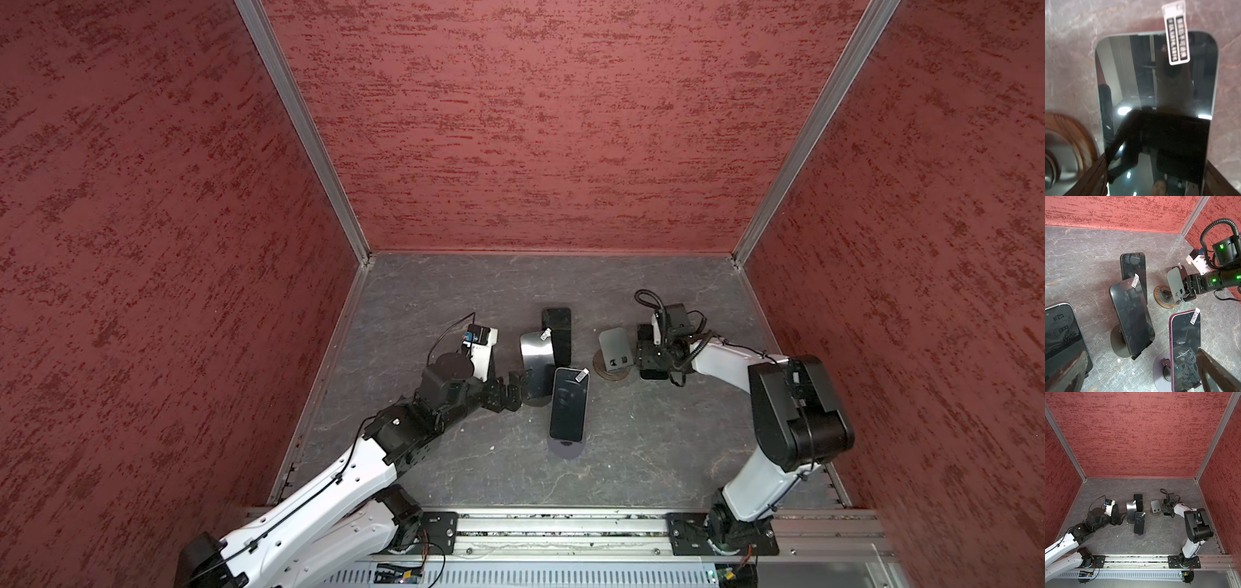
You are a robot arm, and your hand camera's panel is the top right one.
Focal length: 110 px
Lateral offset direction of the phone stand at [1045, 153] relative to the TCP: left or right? Left
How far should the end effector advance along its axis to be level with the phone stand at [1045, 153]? About 0.3 in
